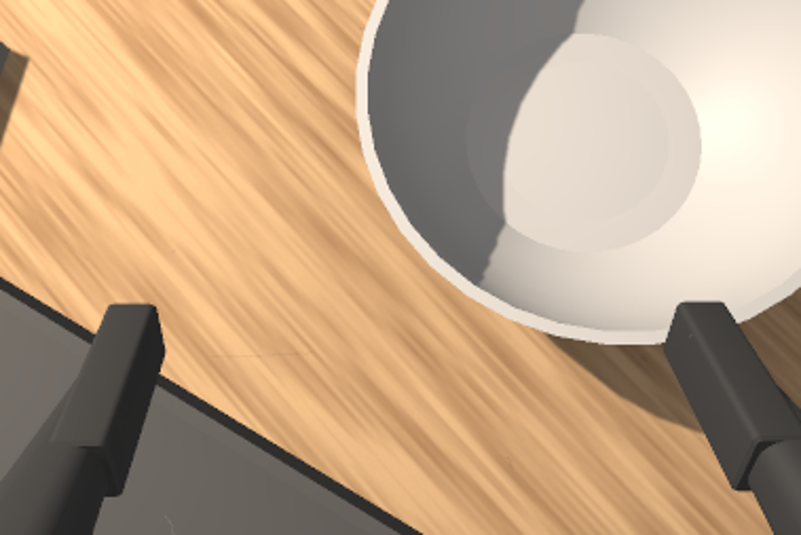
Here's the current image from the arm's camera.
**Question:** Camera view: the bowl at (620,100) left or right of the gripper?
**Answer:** right

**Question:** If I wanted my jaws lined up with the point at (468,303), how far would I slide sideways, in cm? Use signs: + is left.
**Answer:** -2.1

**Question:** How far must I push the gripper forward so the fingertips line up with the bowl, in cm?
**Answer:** 10.7

